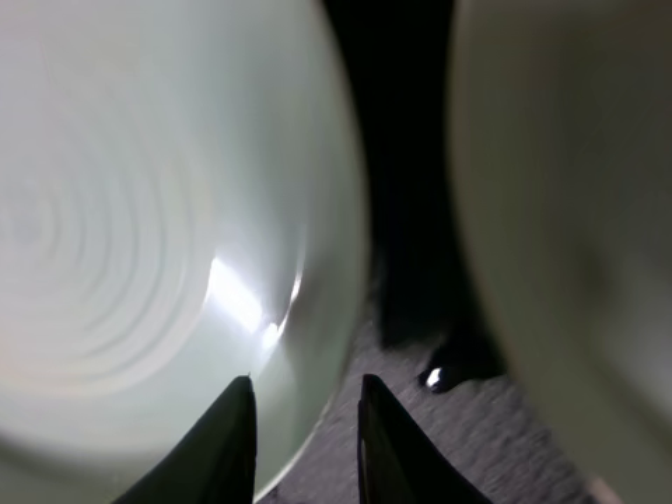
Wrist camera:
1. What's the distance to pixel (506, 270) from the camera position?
8.8 centimeters.
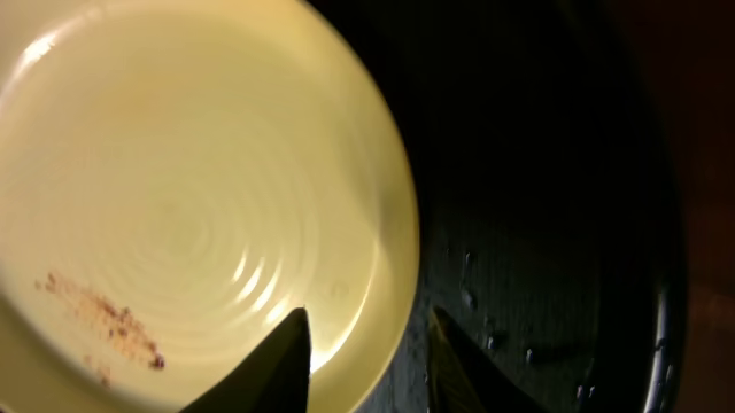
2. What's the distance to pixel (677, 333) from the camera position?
12.7 centimeters.
